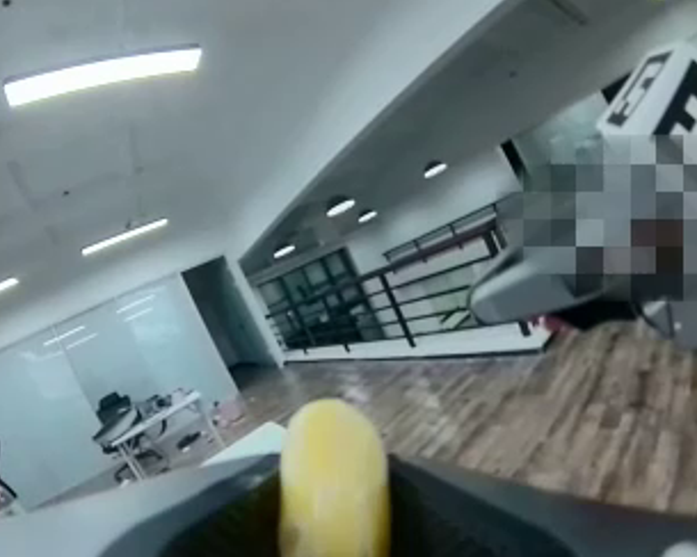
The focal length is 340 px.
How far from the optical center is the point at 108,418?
3.826m

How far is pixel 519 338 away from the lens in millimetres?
2475

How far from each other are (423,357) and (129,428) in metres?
2.631

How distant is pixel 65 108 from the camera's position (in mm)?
2472

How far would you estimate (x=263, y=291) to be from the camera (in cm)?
599.0

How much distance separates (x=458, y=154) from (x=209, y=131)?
5.772 meters

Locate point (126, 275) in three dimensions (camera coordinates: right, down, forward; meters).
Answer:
(-3.528, -0.083, 4.857)

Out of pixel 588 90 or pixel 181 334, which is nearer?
pixel 181 334

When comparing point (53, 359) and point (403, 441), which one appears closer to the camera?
point (403, 441)

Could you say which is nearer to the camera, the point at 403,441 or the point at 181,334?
the point at 403,441

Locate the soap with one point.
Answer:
(332, 501)

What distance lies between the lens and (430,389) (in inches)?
101.02

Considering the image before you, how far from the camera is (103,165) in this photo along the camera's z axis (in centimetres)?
366.7

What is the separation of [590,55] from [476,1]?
6604 millimetres

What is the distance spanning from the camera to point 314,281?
6208 mm

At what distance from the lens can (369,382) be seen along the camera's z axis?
130.23 inches

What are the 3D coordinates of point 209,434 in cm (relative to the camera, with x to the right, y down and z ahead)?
(-174.1, 197.5, 386.2)

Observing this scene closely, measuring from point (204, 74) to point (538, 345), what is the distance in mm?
3904
